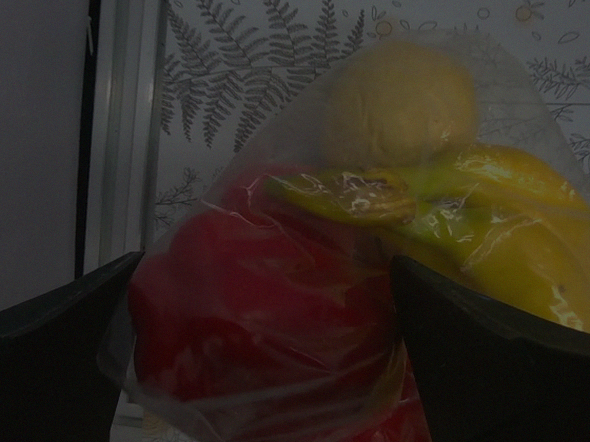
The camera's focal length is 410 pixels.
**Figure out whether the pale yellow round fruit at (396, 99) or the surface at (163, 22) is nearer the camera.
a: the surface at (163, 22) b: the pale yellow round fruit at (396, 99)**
b: the pale yellow round fruit at (396, 99)

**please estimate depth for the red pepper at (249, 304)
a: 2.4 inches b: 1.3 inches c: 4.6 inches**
c: 4.6 inches

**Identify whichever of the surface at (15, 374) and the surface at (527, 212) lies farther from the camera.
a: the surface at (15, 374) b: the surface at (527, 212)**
b: the surface at (527, 212)

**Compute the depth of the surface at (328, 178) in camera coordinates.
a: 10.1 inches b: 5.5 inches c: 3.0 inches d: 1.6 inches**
b: 5.5 inches

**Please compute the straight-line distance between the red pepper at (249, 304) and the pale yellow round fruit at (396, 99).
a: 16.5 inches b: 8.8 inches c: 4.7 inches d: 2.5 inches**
c: 4.7 inches

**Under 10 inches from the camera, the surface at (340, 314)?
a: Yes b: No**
a: Yes

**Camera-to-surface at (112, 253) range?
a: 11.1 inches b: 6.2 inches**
a: 11.1 inches

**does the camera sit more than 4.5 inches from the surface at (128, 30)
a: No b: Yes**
b: Yes

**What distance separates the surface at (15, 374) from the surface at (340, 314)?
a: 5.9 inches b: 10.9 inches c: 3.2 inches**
c: 3.2 inches

